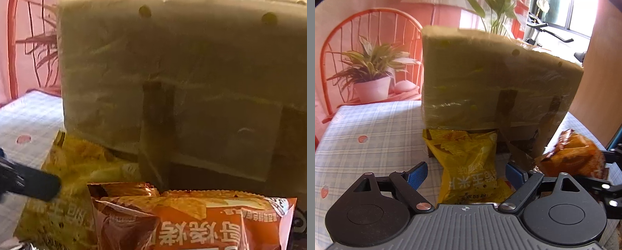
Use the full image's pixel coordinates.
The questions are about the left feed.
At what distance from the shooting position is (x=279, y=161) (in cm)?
23.9

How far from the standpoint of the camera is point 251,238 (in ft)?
0.399

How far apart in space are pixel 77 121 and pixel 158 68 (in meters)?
0.115

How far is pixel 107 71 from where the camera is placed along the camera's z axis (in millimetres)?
288

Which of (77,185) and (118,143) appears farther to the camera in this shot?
(118,143)

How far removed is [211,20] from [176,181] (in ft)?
0.463

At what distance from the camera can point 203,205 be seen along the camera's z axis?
12.8 centimetres

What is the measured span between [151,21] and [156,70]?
1.55 inches

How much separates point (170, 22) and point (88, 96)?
113 millimetres

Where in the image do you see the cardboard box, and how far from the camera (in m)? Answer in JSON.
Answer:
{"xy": [222, 80], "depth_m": 0.237}

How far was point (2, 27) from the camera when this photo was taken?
0.677 m

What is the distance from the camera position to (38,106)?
0.625 metres

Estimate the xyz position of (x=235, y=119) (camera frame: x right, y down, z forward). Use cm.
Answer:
(5.9, -0.4, 24.4)

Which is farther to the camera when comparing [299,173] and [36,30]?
[36,30]

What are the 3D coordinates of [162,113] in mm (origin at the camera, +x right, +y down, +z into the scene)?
(7, -9, 275)

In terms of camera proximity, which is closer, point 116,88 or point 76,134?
point 116,88

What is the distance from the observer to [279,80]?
21.6cm

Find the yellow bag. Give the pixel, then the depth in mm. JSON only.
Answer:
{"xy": [73, 185], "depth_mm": 277}

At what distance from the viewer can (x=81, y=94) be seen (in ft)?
1.038
